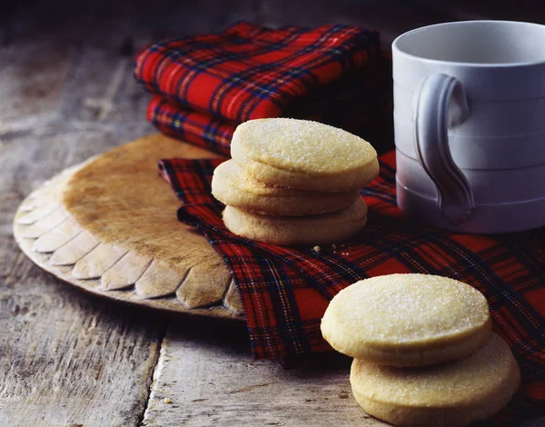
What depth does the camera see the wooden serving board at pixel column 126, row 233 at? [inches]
21.8 inches.
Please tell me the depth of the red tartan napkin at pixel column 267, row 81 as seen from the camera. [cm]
61.8 centimetres.
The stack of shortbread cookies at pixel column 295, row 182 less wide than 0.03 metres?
No.
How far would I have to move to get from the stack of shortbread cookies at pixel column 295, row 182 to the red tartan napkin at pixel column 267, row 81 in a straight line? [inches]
5.1 inches.
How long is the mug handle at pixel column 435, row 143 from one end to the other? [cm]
6.2 centimetres.
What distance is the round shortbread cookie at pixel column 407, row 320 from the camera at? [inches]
17.4 inches.
